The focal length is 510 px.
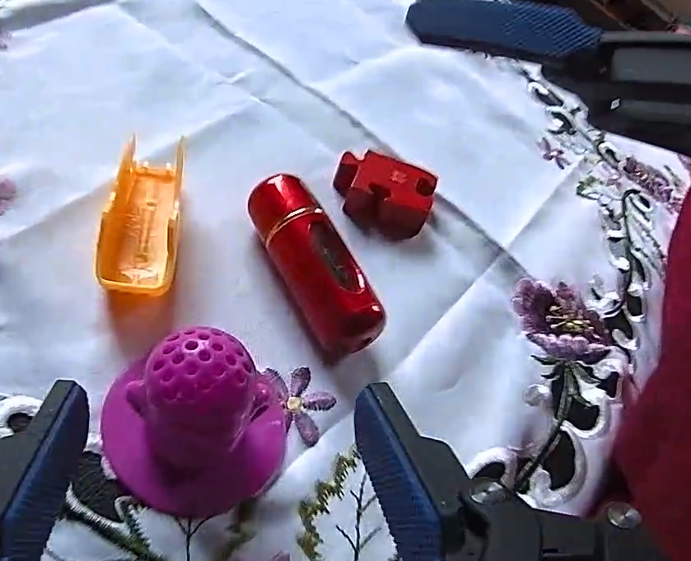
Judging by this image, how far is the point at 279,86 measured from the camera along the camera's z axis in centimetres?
26.4

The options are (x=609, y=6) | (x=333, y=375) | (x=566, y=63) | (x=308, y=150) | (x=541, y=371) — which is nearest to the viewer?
(x=566, y=63)

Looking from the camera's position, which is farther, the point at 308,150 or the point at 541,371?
the point at 308,150

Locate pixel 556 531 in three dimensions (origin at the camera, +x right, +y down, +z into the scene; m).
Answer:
(0.041, 0.045, 0.079)

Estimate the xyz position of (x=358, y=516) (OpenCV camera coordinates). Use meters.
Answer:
(0.007, 0.074, 0.148)

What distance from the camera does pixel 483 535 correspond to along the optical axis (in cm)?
7.7

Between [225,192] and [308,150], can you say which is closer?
[225,192]

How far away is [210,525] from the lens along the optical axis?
13.1 cm

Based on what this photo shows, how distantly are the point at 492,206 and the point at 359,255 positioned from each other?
9.4 centimetres

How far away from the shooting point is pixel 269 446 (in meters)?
0.148

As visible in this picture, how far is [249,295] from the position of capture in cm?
18.3

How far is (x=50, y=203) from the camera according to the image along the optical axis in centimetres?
17.5

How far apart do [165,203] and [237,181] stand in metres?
0.041

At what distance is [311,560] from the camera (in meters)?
0.135

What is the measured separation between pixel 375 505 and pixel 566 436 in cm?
9.0

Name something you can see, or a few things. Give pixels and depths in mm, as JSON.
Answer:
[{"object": "embroidered tablecloth", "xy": [291, 64], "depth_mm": 281}, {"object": "purple perforated cap", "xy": [193, 432], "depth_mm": 115}, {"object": "red metal cylinder", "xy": [317, 261], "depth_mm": 174}, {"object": "orange plastic clip", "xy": [141, 225], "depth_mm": 169}]

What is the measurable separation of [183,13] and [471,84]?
0.676 feet

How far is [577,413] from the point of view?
0.197 m
